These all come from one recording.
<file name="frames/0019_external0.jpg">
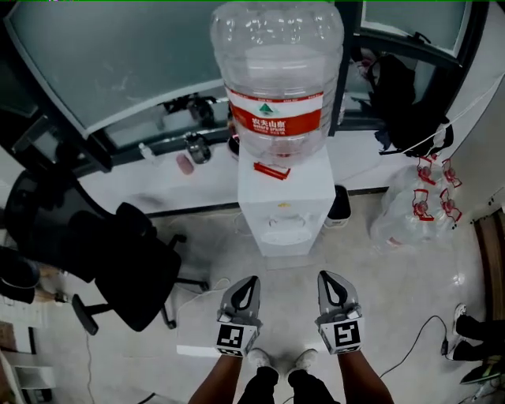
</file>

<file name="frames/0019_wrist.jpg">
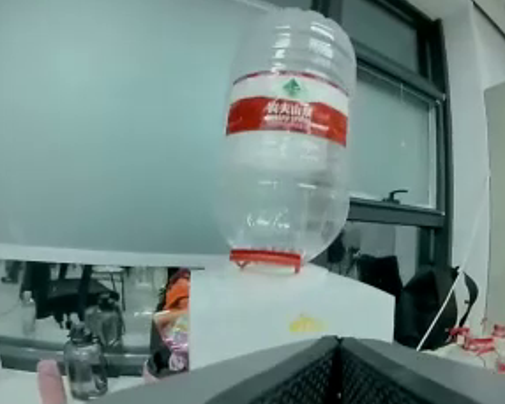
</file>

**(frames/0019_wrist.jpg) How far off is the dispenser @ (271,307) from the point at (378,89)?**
140.0 cm

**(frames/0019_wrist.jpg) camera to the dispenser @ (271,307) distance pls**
30.5 cm

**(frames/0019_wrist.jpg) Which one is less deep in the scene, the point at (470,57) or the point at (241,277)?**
The point at (241,277)

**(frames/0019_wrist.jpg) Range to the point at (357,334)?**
32.6 cm

